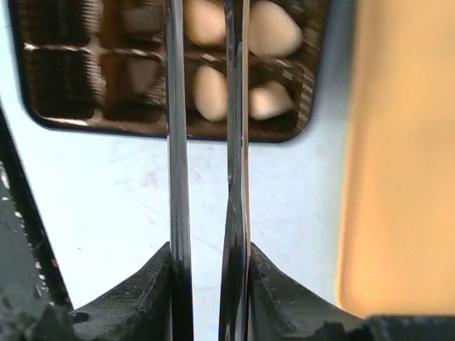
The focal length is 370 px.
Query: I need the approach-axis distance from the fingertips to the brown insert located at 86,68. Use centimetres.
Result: 15.6 centimetres.
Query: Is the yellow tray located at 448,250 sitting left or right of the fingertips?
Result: Right.
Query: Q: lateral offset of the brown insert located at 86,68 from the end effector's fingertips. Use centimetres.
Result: 8.7 centimetres to the left.
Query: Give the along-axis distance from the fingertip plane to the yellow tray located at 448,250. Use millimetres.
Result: 87 millimetres.
